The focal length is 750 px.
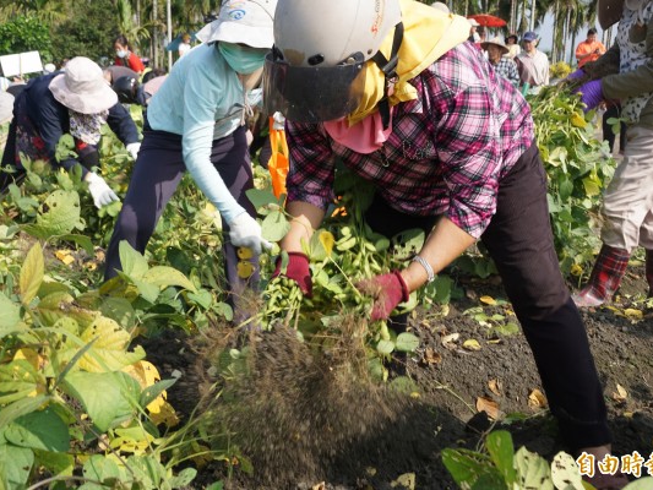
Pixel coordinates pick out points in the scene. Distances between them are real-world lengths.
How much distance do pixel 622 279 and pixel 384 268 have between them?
267 cm

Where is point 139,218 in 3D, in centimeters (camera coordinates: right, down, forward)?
(-81, -11, 323)

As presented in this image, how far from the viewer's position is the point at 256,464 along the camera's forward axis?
2.17 m

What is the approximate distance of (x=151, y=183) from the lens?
130 inches

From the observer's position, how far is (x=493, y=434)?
1457 mm

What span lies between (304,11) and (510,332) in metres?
2.13

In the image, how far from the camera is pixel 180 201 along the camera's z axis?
14.1 feet

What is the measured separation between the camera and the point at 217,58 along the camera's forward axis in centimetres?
298

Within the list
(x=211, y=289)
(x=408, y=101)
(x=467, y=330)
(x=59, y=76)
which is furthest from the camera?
(x=59, y=76)

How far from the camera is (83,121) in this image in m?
4.71

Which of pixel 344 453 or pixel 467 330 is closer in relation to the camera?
pixel 344 453

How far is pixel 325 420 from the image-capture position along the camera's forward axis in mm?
2012

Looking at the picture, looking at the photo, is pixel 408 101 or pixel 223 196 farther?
pixel 223 196

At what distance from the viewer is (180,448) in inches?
82.9

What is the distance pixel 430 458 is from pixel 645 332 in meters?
1.63

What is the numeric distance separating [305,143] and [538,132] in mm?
2222

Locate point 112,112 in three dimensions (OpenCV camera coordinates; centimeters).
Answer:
(-143, -89, 500)

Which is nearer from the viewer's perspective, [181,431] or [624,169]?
[181,431]

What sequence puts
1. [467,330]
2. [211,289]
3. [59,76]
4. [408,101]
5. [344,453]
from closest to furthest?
[408,101], [344,453], [211,289], [467,330], [59,76]

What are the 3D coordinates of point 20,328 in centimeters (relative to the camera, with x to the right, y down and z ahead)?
(-55, 15, 134)

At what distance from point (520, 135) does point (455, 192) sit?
1.07 feet

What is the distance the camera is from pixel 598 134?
12.6 m

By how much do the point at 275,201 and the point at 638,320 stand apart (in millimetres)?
2256
